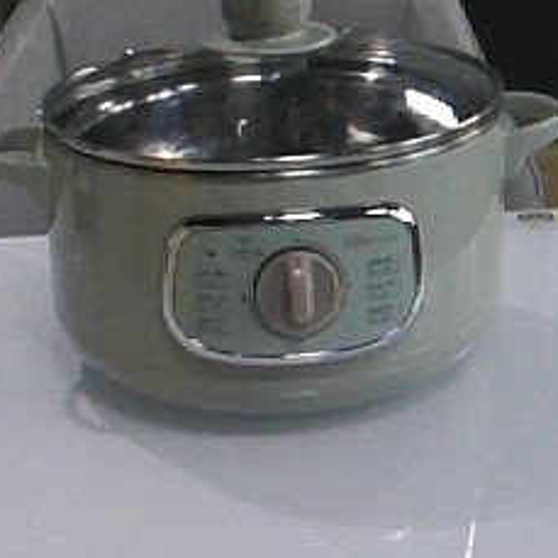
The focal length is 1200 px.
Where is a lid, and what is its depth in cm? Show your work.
Position in the image: (140, 101)
Endpoints: (74, 73), (495, 73)
Span in pixels = 495 - 74 = 421 px
Actual span ≈ 22.9 cm
Distance = focal length × actual span / span in pixels = 1200 × 22.9 / 421 = 65.3 cm
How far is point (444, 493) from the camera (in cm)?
55.1
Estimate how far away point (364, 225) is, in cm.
54.0
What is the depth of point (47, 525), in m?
0.550
